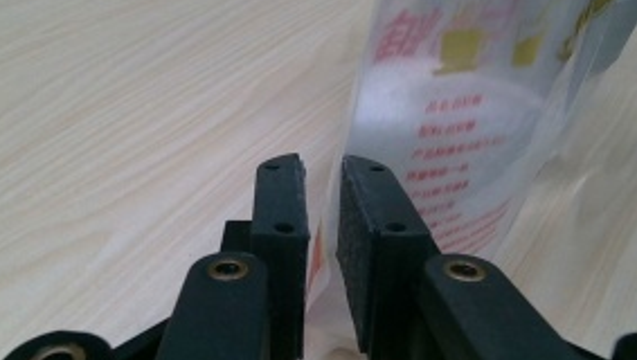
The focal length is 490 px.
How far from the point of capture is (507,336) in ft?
0.204

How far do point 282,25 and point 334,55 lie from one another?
0.180 ft

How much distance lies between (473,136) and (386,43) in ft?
0.160

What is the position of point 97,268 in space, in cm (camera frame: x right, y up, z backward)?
(-9.9, -4.0, -21.2)

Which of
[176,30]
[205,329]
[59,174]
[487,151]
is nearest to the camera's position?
[205,329]

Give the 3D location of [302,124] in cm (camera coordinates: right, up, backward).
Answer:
(-1.0, 3.3, -29.5)

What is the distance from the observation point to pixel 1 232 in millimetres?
221

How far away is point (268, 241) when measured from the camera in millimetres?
82

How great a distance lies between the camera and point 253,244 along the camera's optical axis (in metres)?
0.082

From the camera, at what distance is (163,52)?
1.123ft

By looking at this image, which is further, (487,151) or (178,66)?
(178,66)

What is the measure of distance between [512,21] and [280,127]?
7.14 inches

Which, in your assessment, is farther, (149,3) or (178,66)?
(149,3)

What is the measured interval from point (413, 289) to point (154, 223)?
0.178 m

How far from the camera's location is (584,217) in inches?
10.20

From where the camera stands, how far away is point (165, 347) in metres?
0.058

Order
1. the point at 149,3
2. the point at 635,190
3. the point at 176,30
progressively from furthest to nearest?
the point at 149,3
the point at 176,30
the point at 635,190

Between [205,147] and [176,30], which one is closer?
[205,147]

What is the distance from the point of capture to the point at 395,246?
0.083 m

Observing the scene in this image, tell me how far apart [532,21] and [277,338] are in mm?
102

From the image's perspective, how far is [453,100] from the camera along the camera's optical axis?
136 millimetres

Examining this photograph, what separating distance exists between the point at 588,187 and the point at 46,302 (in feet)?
0.913

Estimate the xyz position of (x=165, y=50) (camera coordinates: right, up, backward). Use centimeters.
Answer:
(-10.9, 9.2, -34.4)
